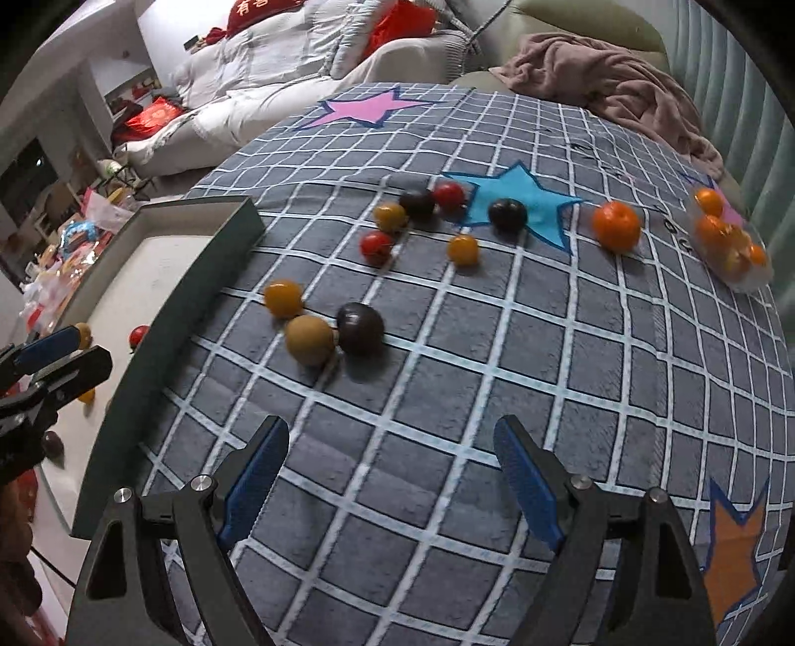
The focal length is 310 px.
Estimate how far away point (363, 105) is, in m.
0.389
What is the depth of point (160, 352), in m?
0.158
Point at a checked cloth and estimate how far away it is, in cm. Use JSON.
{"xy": [447, 398], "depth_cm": 14.3}
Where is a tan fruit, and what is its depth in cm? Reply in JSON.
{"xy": [309, 339], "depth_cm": 14.6}
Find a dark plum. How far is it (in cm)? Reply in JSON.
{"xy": [360, 328], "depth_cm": 14.7}
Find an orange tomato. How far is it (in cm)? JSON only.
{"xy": [283, 297], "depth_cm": 16.8}
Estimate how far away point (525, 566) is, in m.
0.096
